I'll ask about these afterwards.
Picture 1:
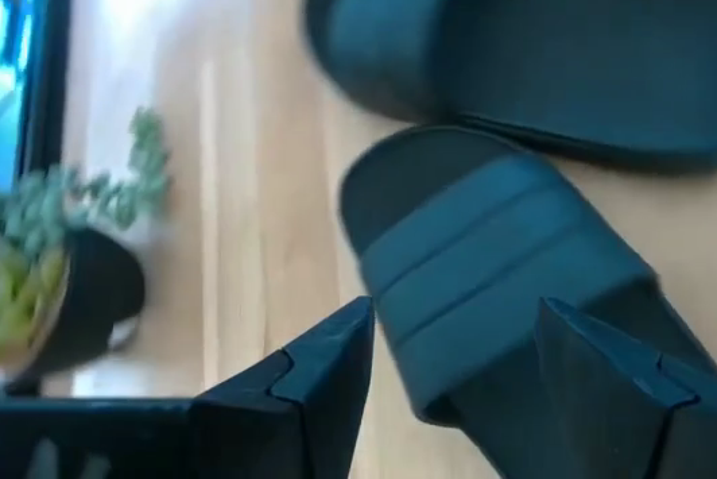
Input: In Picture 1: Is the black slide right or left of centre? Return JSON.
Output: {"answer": "right"}
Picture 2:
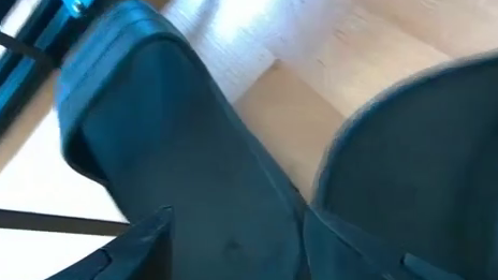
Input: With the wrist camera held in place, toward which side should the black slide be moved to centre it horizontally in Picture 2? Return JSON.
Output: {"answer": "right"}
